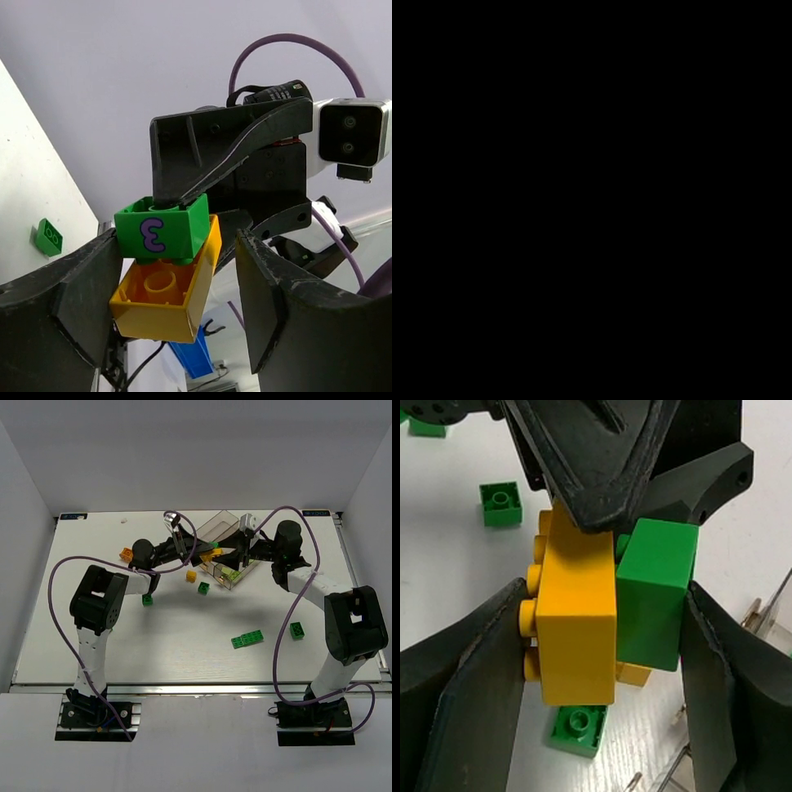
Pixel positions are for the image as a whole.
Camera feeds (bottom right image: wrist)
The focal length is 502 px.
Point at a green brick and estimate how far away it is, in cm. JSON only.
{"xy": [655, 593], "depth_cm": 12.9}
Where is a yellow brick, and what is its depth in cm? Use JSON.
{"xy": [576, 619], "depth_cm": 11.6}
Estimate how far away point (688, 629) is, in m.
0.12
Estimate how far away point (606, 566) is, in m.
0.13
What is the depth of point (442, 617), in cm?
36.9
